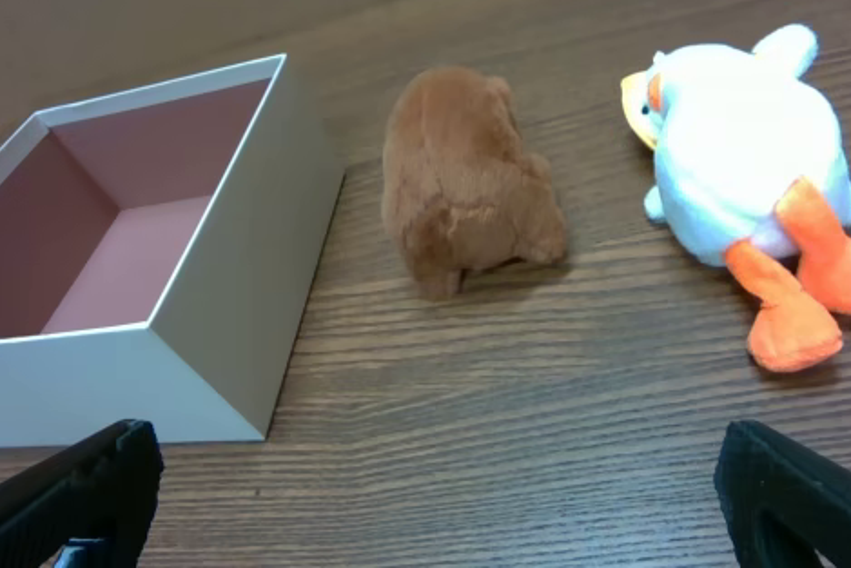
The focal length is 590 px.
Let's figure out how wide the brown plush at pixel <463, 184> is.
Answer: roughly 7.4 cm
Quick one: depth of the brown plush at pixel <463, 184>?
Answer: roughly 25.7 cm
